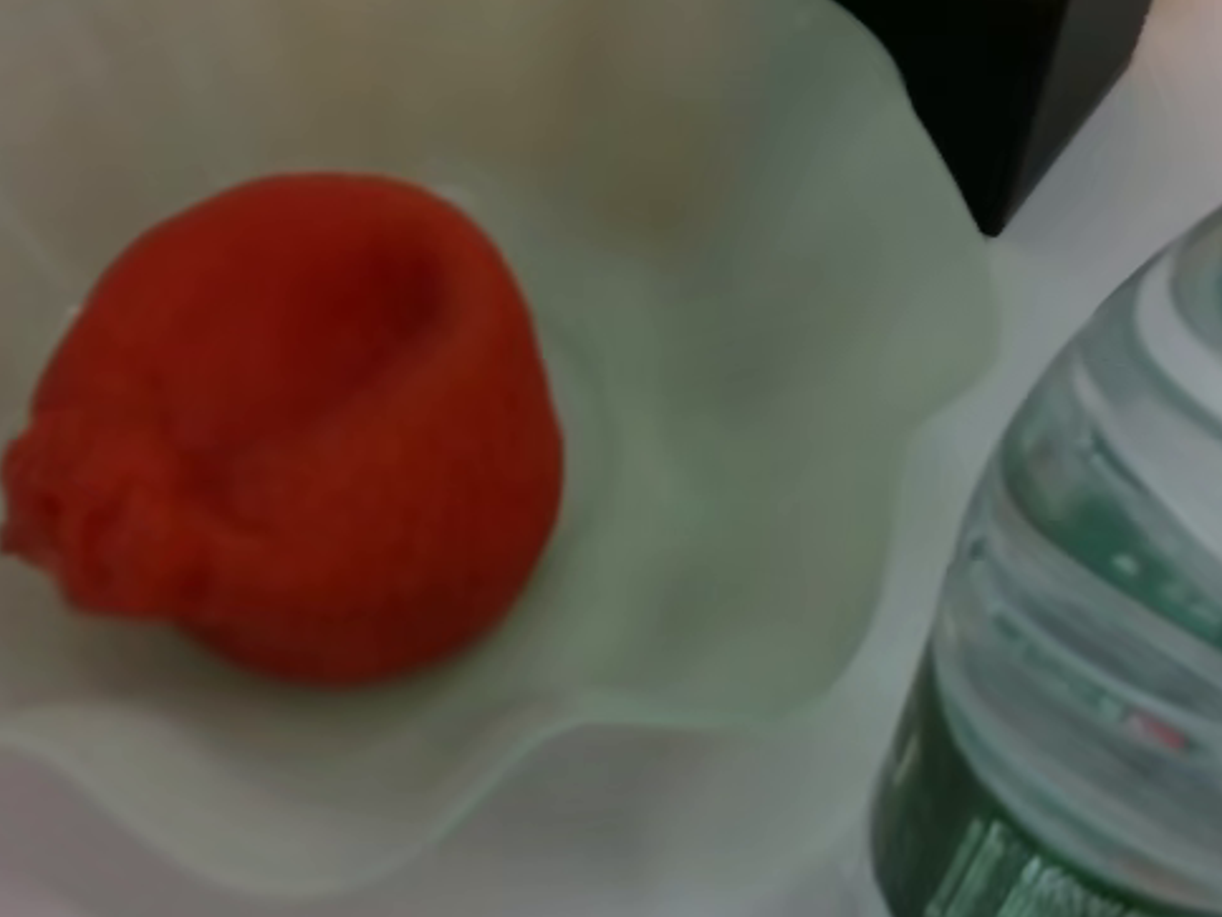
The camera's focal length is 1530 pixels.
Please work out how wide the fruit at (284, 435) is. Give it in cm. 8 cm
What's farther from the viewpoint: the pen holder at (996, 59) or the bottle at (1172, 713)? the pen holder
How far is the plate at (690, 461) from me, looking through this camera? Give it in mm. 305 mm
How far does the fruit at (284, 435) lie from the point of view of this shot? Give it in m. 0.24 m
